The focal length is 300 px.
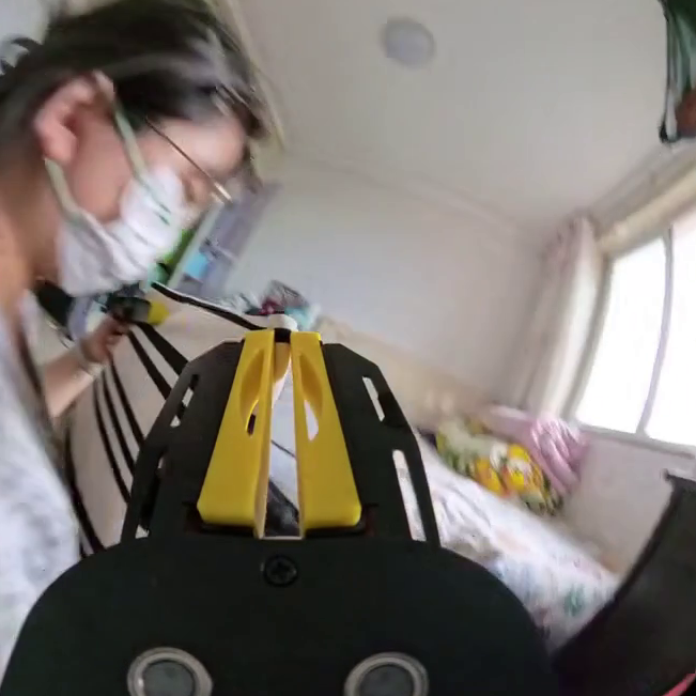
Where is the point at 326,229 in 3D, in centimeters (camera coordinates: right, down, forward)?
(-23.1, -149.0, 365.0)

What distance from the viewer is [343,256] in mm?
3616

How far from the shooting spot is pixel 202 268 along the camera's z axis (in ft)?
11.727

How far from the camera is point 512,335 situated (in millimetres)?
3495

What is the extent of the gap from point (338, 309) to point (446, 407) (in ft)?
5.564

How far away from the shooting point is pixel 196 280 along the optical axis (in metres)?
3.581

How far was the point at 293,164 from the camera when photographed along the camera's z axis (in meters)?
3.766

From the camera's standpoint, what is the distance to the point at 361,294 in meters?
3.576

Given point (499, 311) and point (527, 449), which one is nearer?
point (527, 449)

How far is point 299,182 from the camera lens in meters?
3.727

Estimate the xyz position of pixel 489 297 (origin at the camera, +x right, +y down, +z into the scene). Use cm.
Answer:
(174.5, -58.9, 354.9)

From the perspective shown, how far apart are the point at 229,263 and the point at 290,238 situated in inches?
33.41

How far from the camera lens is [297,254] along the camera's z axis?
3605 mm

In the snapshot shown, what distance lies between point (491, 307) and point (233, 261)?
3257mm

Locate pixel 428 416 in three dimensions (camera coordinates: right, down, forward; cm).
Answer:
(93.6, 77.3, 343.2)

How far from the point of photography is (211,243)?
11.730 feet

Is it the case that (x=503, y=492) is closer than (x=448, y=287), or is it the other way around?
(x=503, y=492)

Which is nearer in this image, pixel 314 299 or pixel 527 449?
pixel 527 449

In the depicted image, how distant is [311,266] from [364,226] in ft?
2.794

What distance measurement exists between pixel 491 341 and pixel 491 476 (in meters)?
1.959

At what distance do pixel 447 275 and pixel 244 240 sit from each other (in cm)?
259.0
